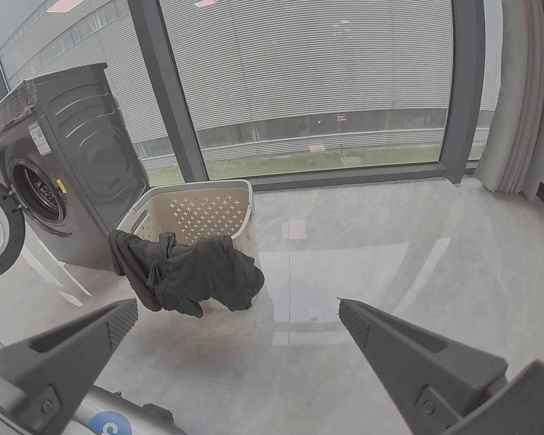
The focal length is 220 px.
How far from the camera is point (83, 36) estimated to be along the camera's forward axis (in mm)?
636

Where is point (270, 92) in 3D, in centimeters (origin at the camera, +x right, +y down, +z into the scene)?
(0.8, -60.5, 95.0)

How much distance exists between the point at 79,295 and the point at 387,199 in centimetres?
155.8

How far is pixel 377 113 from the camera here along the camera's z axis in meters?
1.012

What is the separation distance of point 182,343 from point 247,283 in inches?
14.28

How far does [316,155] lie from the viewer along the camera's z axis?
3.856ft

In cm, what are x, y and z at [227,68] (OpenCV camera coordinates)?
(-19.3, -70.7, 86.3)

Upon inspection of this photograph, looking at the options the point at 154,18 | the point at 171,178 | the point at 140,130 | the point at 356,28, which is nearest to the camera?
the point at 154,18

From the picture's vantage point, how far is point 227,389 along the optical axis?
0.514 metres

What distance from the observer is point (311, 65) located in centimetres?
86.6

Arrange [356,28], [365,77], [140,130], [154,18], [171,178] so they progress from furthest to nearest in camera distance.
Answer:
[171,178] → [140,130] → [365,77] → [356,28] → [154,18]

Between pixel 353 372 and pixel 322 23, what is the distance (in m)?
1.283

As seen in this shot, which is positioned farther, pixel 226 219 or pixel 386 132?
pixel 386 132

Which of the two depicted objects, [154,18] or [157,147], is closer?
[154,18]

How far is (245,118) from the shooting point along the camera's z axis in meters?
1.037

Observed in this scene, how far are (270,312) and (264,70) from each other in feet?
3.326

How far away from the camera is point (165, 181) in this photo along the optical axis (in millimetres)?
1268

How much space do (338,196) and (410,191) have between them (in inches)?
15.95

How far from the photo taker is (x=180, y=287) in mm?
484

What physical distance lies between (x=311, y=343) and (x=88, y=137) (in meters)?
1.008

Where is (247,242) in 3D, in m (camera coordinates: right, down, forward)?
(-0.058, 0.060, 0.524)

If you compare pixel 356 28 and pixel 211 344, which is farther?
pixel 356 28

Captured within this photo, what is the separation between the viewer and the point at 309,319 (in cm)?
66.9
